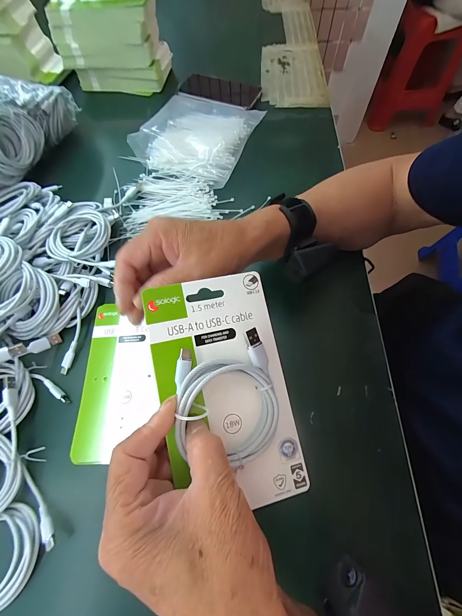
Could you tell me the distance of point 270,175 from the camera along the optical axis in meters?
0.486

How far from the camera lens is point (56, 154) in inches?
21.20

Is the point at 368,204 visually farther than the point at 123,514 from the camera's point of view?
Yes

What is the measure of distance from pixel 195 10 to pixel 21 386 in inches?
39.01

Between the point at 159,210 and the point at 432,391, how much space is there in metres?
0.420

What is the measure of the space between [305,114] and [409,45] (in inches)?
43.97

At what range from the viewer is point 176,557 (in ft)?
0.443

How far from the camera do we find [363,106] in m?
1.385

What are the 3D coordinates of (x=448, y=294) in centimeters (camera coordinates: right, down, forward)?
(34.7, -2.2, 42.3)

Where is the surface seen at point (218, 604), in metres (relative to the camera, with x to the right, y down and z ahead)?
(-0.006, 0.141, 0.128)

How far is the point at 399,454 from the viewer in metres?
0.268

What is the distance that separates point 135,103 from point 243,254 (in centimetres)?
53.5

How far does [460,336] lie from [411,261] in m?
1.033

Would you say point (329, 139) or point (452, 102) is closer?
point (329, 139)

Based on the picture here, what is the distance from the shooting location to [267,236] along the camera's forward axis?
26.5 centimetres

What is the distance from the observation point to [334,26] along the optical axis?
3.233 ft

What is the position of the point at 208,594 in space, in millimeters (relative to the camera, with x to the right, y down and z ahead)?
(-11, 138, 130)

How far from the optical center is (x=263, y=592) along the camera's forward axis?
0.444 feet

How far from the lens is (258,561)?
0.463 ft

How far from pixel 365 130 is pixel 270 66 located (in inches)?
47.93

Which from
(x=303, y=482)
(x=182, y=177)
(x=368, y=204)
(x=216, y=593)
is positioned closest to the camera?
(x=216, y=593)

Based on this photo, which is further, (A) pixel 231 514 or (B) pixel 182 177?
(B) pixel 182 177

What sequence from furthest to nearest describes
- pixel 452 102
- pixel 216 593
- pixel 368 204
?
pixel 452 102, pixel 368 204, pixel 216 593
